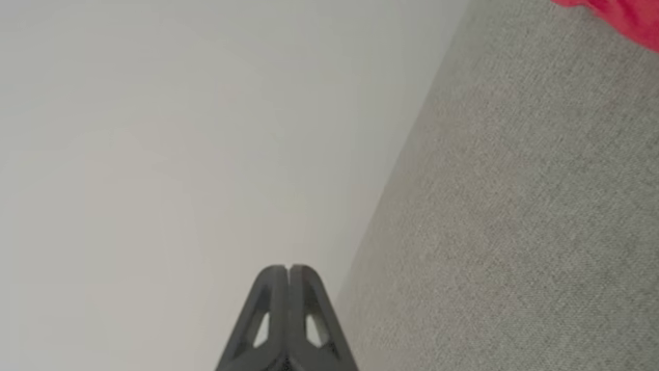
Please identify which of the spot at (631,164) and the spot at (319,178) is nearest the camera. Reply in plain English.
The spot at (631,164) is nearer the lens.
Please identify which of the spot at (499,282) and the spot at (256,224) is nearest the camera. Reply in plain English.
The spot at (499,282) is nearer the lens.
Please identify which of the spot at (347,154) and the spot at (409,305) is nearest the camera. Reply in plain English.
The spot at (409,305) is nearer the lens.
Estimate depth: the spot at (342,35). Reply in plain English.
22.5 inches or so.
Calculate the distance from the spot at (631,164) to the spot at (319,178). Reply in plain English.
approx 18.8 inches
Length of the straight line joining the spot at (347,154) and the spot at (499,282)? Reply in plain English.
The distance is about 16.7 inches.
Estimate, in the real 3D scene, the distance from the spot at (409,305) to the spot at (256,224). Reply in plain English.
That's roughly 14.6 inches.
